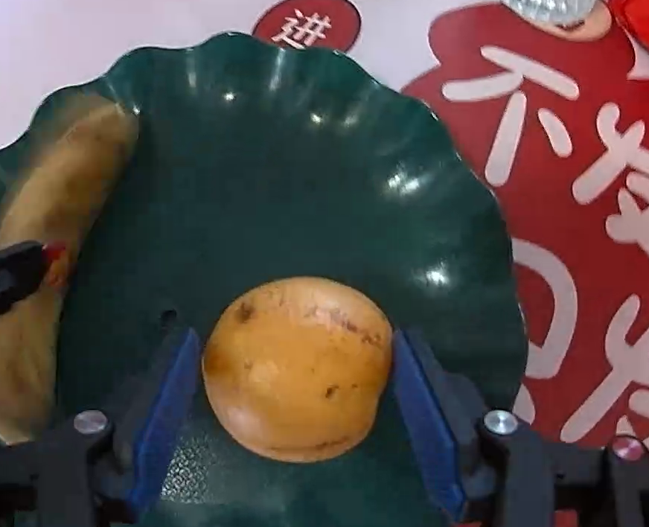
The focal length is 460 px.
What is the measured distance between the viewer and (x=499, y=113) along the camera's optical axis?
0.19 metres

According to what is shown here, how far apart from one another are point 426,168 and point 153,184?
0.367 ft

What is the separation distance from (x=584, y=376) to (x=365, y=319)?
0.11 meters

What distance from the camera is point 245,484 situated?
5.79 inches

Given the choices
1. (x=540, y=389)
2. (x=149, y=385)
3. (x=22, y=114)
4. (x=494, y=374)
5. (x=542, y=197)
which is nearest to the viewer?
(x=149, y=385)

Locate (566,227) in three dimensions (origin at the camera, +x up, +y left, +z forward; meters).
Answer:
(0.013, -0.104, 0.176)

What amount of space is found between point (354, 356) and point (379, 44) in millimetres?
167

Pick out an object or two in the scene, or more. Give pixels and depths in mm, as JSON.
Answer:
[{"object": "orange fruit", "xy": [300, 365], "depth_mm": 107}]

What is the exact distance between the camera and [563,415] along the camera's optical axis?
15.3 cm

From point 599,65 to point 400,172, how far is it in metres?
0.15

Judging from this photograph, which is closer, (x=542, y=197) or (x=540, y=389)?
(x=540, y=389)

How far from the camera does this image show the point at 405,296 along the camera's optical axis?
15.7 centimetres

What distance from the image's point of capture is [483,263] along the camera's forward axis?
0.489 feet

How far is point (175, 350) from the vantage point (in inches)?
3.98

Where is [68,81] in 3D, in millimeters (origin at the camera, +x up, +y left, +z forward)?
(103, 148, 217)

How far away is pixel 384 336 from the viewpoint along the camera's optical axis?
118mm

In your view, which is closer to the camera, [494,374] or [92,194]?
[494,374]

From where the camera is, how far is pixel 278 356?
4.20 inches
